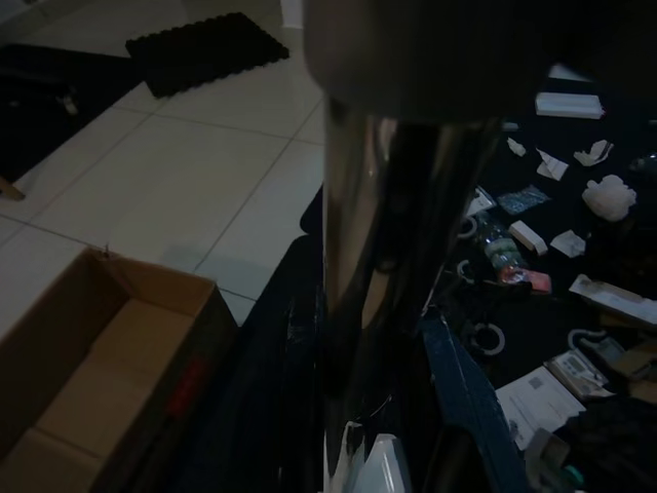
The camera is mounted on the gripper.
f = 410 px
Query: Looking at this photo, what's the depth of the spot at pixel (550, 444)? (Unit: cm) Return JSON.
Result: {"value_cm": 65.7}
Query: Is the spot at pixel (479, 259) further away from the camera than the spot at pixel (25, 415)? Return JSON.
Result: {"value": true}
Query: The spot at pixel (583, 328) is it farther from camera than the spot at pixel (15, 261)? Return JSON.
Result: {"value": false}
Query: Is the spot at pixel (608, 339) at less than 200 centimetres from the camera? Return JSON.
Result: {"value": true}
Query: what depth is the spot at pixel (238, 240) at
(Unit: cm) Return JSON.
Result: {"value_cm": 97.8}
Query: How much is the distance from the spot at pixel (583, 328) to the spot at pixel (608, 339)? (Unit: cm) Return JSON.
Result: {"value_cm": 4.2}
Query: What is the direct line distance between the spot at pixel (479, 259) and the spot at pixel (25, 415)? (Unit: cm) Return JSON.
Result: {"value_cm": 89.7}
